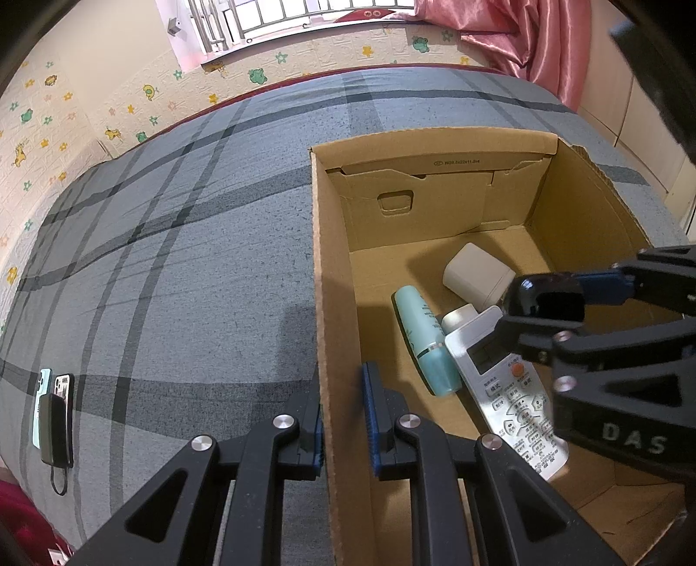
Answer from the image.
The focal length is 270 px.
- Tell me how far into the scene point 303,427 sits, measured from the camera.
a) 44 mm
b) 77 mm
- b
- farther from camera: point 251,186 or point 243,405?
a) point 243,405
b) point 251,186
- b
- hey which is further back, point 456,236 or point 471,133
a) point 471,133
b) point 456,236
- b
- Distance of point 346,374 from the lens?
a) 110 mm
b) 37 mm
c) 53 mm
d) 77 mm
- a
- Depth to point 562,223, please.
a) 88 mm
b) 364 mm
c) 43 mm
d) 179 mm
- d
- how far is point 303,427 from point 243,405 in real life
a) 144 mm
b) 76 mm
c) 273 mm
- a
